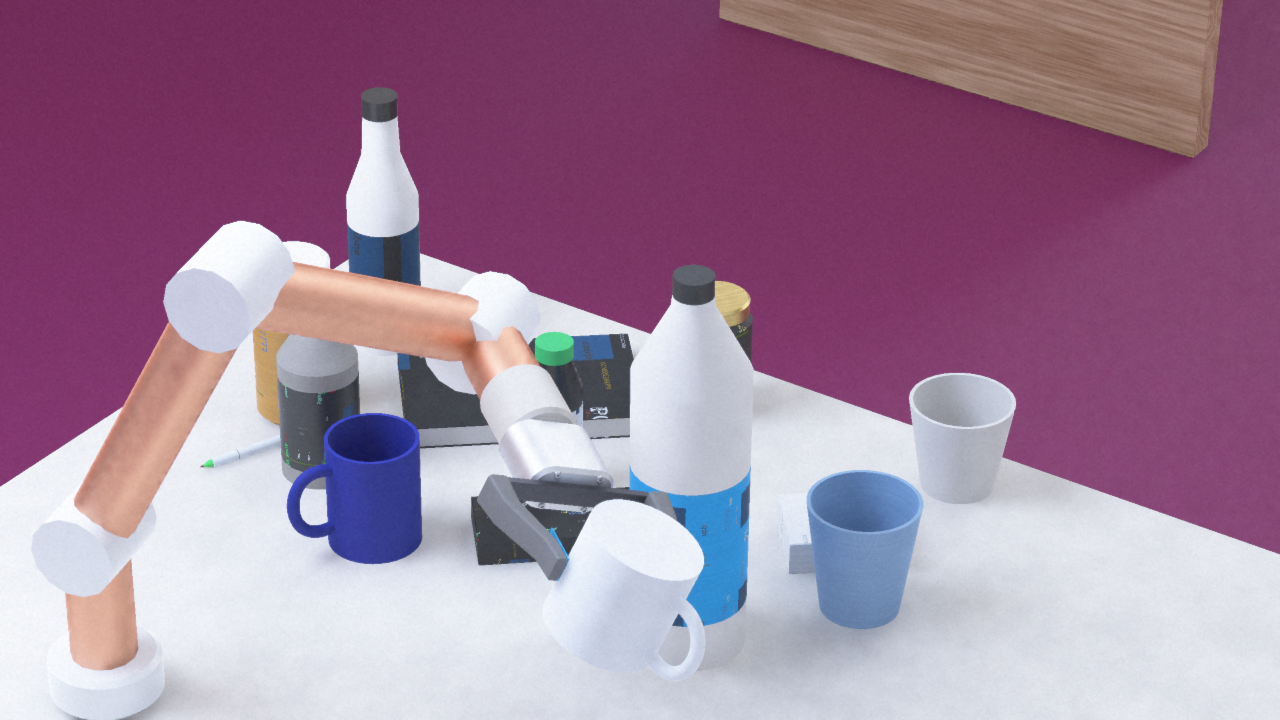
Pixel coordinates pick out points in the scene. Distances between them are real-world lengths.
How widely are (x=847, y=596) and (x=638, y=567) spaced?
14.63 inches

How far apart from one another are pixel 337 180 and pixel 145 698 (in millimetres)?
2083

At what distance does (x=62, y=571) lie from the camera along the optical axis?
2462 millimetres

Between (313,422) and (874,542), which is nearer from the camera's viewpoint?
(874,542)

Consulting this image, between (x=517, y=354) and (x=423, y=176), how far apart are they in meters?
2.117

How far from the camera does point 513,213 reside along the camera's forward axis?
4.477 meters

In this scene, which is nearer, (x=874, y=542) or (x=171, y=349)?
(x=171, y=349)

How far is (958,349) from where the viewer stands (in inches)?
165.23

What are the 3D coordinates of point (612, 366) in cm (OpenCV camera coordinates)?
(-2.3, 0.5, 291.1)

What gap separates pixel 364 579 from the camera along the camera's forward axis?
2.675 m

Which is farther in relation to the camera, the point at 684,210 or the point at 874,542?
the point at 684,210

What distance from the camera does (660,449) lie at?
8.153 ft

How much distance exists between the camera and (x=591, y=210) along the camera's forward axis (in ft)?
14.717

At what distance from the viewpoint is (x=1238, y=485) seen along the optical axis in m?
3.947

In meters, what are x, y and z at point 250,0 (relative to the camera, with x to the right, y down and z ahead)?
(-0.558, -0.515, 5.013)

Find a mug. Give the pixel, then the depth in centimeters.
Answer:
(627, 591), 227.7 centimeters

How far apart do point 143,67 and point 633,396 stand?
8.103 ft

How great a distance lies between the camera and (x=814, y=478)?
2.803m
